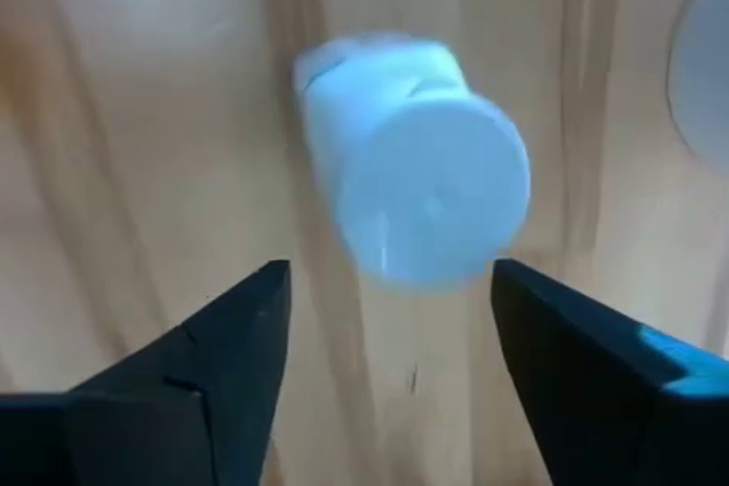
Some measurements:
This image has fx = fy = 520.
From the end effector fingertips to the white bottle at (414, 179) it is 37 millimetres.
